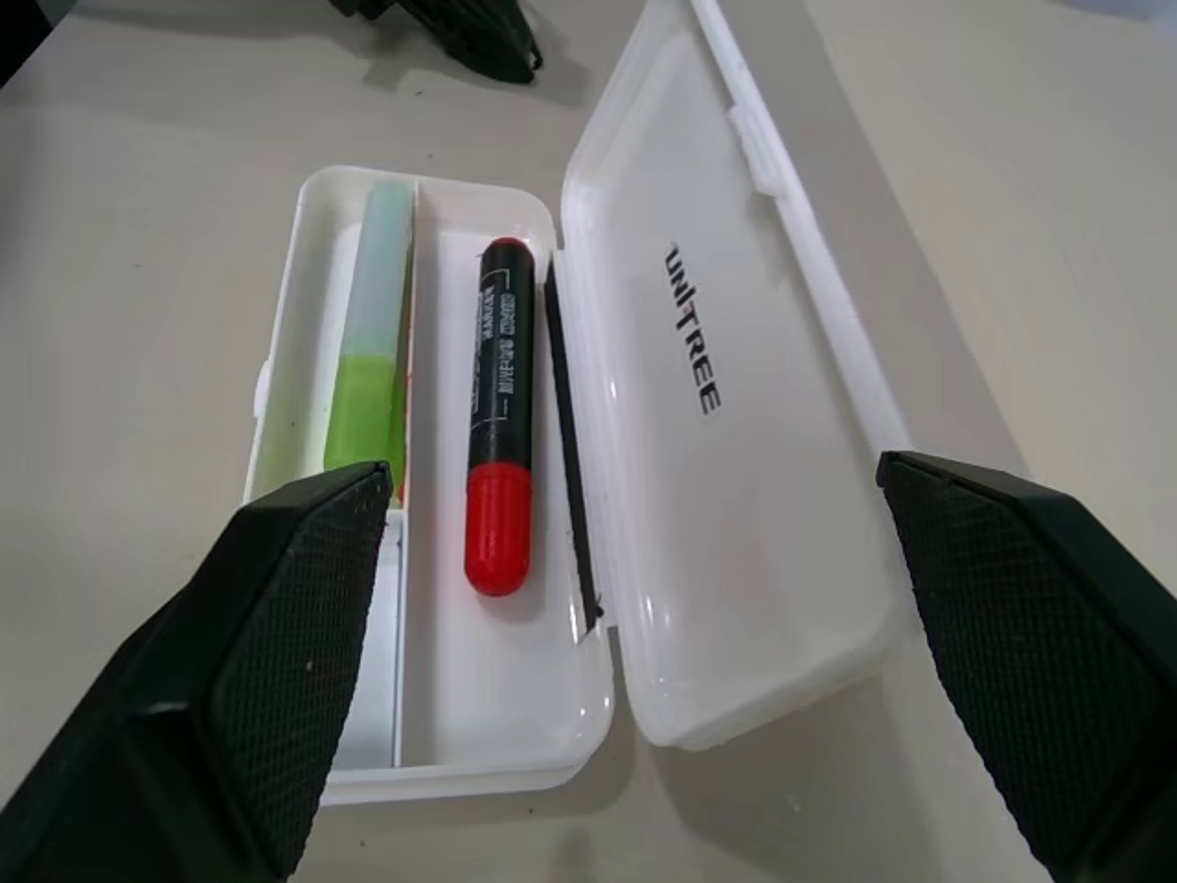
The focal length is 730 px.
check: width of the slim red-and-black marker pen < 0.03 meters? Return a boolean.
True
At what distance from the camera does the slim red-and-black marker pen appear? Use a full sentence.
The picture puts the slim red-and-black marker pen at a depth of 0.199 meters.
